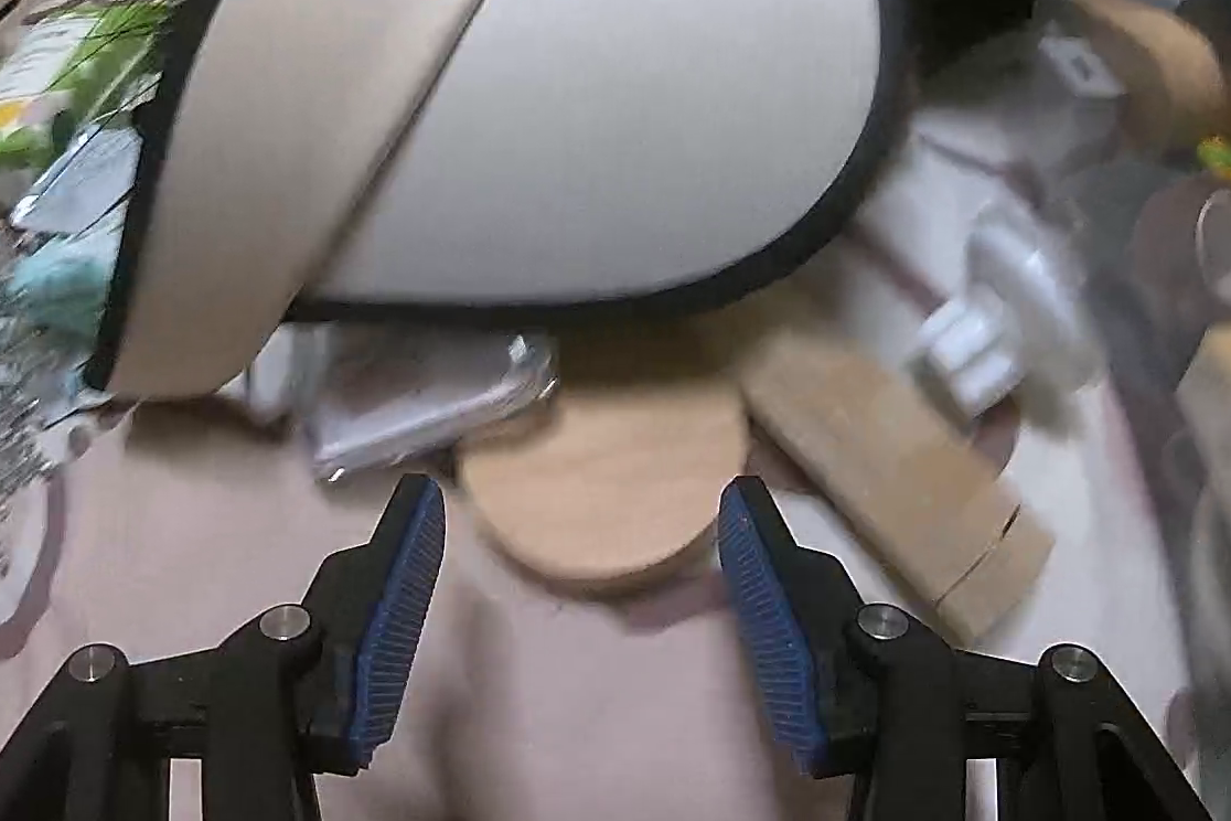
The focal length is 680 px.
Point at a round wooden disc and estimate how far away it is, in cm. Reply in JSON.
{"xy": [611, 487], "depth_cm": 14.5}
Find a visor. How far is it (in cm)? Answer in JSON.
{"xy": [579, 110], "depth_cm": 13.4}
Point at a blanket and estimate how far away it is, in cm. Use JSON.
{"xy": [558, 774], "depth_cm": 11.7}
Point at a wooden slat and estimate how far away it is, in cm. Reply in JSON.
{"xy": [889, 476], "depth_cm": 13.3}
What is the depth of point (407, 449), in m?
0.157
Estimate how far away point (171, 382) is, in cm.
14.5
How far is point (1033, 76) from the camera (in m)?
0.194
